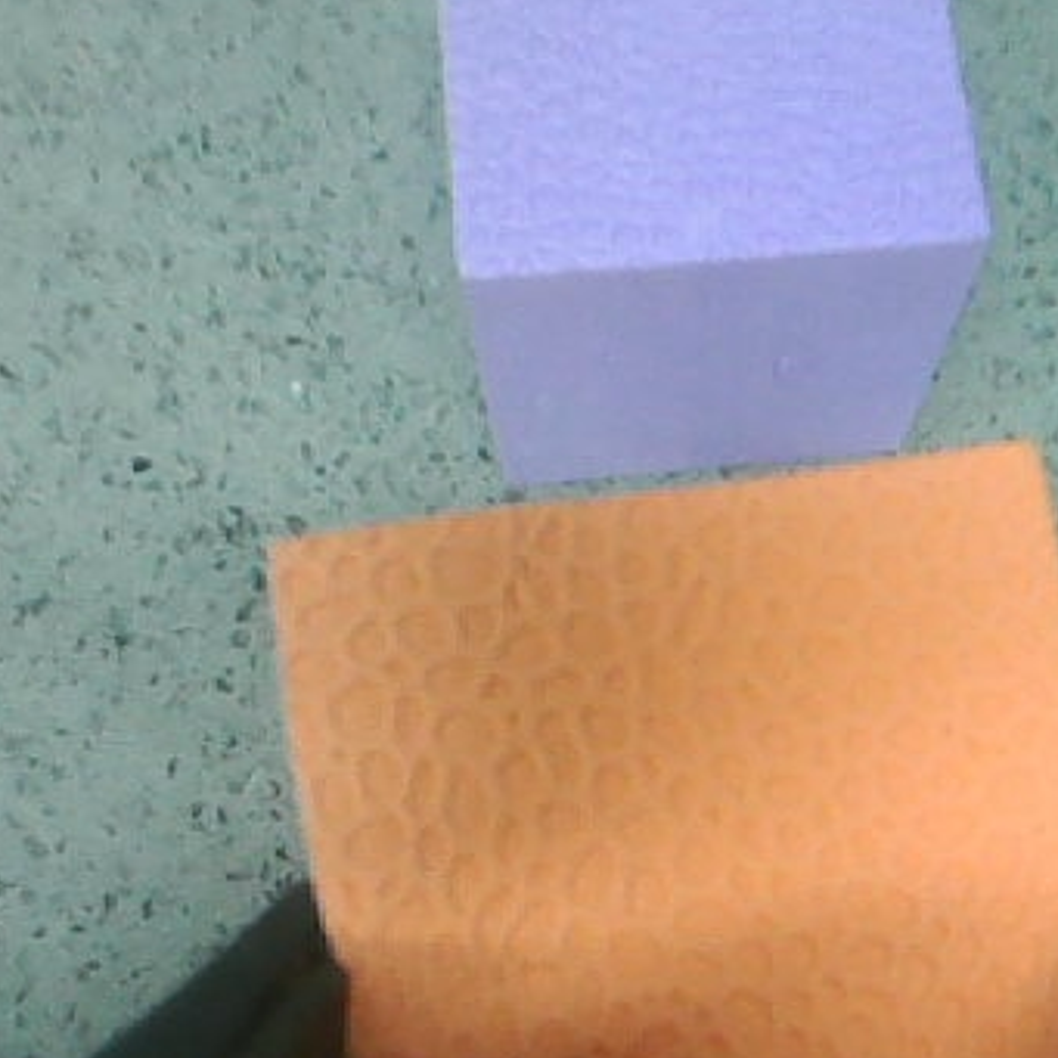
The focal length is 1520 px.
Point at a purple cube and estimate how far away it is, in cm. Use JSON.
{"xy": [696, 209], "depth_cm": 17.8}
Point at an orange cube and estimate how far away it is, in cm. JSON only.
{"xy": [708, 910], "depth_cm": 10.5}
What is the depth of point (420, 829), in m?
0.104
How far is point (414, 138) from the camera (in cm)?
24.8
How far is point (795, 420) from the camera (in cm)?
21.2
